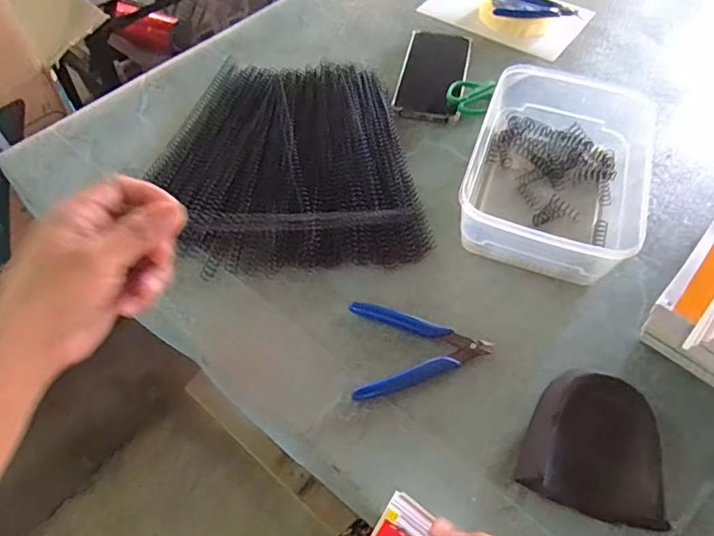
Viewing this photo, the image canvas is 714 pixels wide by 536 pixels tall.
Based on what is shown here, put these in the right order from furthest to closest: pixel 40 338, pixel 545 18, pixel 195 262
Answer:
pixel 545 18 → pixel 195 262 → pixel 40 338

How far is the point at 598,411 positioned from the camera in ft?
1.244

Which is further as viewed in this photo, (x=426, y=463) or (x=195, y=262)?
(x=195, y=262)

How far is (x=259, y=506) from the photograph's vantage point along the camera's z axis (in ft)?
3.761

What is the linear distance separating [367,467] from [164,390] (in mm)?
1106

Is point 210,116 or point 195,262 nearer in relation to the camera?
point 195,262

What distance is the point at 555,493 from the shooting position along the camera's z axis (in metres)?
0.357

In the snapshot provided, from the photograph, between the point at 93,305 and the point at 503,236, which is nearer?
the point at 93,305

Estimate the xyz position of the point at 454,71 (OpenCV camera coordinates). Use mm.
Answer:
(125, -253, 664)

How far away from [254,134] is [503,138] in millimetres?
279

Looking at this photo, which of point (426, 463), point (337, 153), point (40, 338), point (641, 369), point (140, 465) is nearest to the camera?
point (40, 338)

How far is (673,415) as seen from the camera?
410 millimetres

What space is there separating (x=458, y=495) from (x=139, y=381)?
1.165m

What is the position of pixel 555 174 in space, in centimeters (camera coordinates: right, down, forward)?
(21.3, -10.0, 55.4)

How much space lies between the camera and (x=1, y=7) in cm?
79.7

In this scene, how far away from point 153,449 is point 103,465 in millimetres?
127

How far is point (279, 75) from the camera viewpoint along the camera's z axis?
25.10 inches

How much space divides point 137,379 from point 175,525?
384mm

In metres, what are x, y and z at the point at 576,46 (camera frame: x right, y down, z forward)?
(0.310, -0.313, 0.729)

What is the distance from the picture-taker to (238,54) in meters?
0.685

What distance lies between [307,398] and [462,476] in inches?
5.18

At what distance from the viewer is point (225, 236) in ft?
1.639

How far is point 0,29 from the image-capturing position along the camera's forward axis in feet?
2.640
